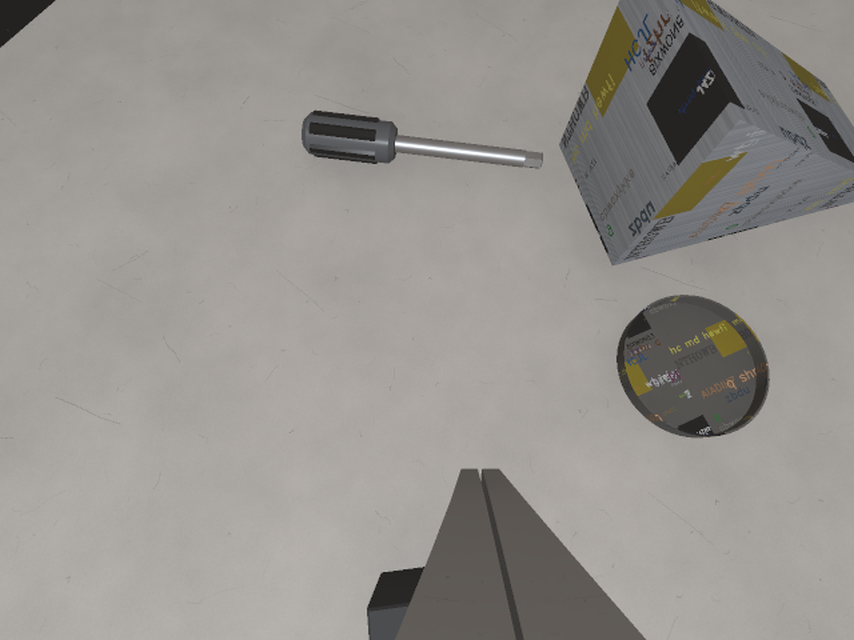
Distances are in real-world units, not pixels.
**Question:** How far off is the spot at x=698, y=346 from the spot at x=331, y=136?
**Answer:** 22.2 cm

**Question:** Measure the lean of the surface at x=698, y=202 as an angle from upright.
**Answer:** 0 deg

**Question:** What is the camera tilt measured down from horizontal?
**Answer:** 71 deg

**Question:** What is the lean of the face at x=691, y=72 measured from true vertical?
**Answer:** 0 deg

